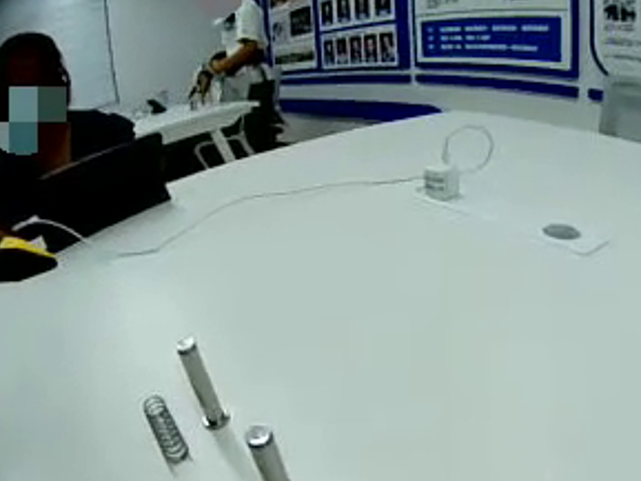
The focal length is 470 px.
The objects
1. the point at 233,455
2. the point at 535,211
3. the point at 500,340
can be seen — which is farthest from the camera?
the point at 535,211

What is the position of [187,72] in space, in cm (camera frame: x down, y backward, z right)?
(-175.7, -450.8, -142.2)

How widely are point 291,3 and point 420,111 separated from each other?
1.861 metres

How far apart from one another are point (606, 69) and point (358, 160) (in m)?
1.735

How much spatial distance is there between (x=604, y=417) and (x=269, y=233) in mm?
405

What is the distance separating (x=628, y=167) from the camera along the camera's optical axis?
0.649 m

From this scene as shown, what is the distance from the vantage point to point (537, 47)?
209.8cm

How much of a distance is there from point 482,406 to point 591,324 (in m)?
0.118

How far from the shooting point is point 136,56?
4205 millimetres

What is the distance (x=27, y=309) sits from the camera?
1.585 feet

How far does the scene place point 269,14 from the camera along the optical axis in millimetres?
4342

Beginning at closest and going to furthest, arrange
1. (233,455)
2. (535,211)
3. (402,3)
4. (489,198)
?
(233,455) < (535,211) < (489,198) < (402,3)

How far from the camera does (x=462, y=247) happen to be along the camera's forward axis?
43.3 cm

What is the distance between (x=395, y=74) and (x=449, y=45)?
21.81 inches

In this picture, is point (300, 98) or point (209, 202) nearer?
point (209, 202)

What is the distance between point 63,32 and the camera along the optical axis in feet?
12.248

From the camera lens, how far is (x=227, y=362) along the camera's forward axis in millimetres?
321

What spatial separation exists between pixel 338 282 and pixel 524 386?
195mm

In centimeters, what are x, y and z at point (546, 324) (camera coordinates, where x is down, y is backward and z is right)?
(5.7, -29.8, 15.9)

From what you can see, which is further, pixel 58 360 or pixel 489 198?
pixel 489 198

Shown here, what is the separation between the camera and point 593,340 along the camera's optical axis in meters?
0.272

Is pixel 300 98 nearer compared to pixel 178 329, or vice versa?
pixel 178 329

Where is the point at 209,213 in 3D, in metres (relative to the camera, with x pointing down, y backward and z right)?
(-0.040, -0.650, -0.157)
